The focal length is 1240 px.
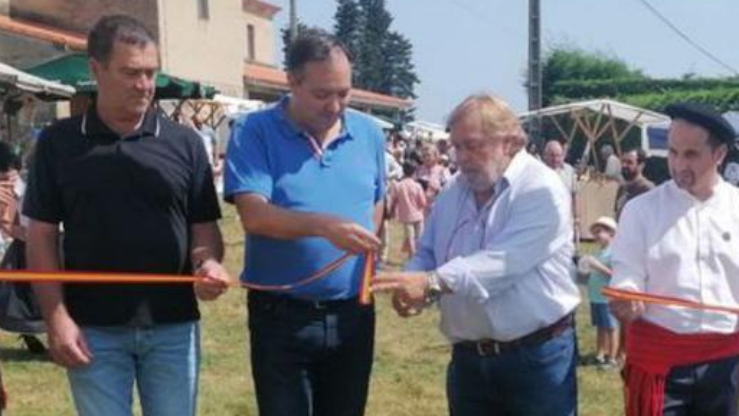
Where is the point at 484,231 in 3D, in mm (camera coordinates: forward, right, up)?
(4408, 410, -82)

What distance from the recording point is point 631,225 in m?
4.44

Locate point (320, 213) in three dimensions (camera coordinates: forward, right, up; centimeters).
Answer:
(440, -17, -2)

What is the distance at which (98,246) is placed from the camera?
4.49 m

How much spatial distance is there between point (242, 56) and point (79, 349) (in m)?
42.1

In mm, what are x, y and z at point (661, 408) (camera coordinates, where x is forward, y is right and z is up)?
(4261, 1024, -703)

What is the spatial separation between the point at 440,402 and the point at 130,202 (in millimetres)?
4923

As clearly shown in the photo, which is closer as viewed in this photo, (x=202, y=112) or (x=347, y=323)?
(x=347, y=323)

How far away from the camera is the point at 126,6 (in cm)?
3879

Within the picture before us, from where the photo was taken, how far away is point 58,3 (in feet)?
127

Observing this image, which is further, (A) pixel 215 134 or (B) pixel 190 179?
(A) pixel 215 134

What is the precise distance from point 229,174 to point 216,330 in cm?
817

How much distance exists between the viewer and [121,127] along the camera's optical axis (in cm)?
450

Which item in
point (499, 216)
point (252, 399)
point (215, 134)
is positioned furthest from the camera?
point (215, 134)

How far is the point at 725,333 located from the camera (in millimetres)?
4295

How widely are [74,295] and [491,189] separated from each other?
1.51 metres

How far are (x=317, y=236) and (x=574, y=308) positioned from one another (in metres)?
0.98

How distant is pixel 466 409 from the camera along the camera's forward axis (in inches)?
179

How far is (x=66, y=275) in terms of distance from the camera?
4350 millimetres

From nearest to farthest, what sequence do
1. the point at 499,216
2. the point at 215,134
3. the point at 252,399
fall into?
the point at 499,216, the point at 252,399, the point at 215,134

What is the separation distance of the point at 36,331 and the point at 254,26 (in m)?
45.9

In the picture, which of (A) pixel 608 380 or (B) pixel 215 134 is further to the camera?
(B) pixel 215 134

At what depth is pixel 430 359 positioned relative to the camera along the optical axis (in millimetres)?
11021
